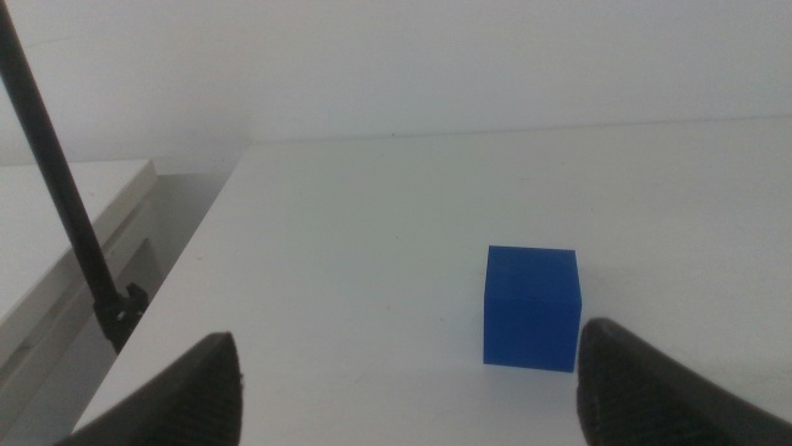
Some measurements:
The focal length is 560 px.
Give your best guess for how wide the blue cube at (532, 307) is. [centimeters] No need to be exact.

About 5 centimeters, judging by the image.

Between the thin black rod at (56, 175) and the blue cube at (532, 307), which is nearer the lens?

The blue cube is closer to the camera.

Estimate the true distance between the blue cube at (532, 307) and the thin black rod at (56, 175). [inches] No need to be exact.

Roughly 14 inches in a straight line.

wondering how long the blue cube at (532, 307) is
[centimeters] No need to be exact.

Somewhere around 7 centimeters.

